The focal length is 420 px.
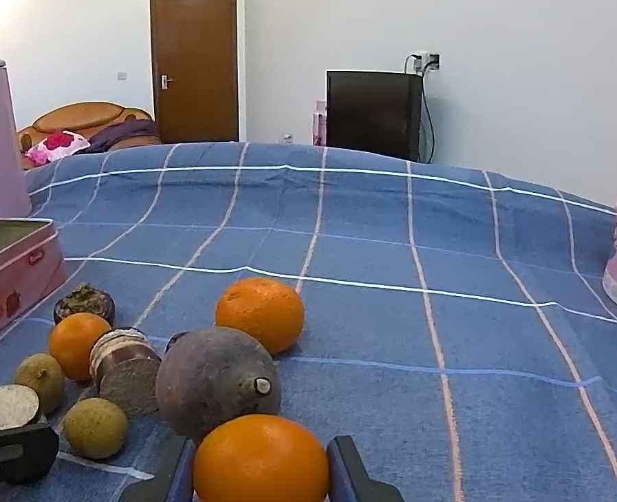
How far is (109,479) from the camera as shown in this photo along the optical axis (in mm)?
132

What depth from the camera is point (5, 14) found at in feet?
9.568

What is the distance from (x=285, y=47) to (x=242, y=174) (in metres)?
3.035

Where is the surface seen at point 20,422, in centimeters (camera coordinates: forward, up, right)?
(12.4, -6.1, -11.0)

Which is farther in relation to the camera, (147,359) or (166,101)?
(166,101)

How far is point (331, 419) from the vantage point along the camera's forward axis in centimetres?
17.4

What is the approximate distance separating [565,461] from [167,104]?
14.514 feet

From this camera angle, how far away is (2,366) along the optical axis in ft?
0.614

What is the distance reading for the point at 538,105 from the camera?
1146mm

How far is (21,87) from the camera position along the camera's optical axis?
10.687 ft

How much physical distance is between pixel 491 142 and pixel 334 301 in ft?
4.415

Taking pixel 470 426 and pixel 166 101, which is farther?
pixel 166 101

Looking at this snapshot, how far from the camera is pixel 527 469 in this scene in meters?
0.147

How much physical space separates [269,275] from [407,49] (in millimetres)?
1781

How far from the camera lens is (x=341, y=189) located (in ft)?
1.387

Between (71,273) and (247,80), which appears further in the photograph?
(247,80)

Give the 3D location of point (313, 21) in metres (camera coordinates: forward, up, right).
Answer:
(2.554, 1.557, 0.077)

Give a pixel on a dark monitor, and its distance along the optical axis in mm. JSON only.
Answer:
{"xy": [373, 116], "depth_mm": 1794}
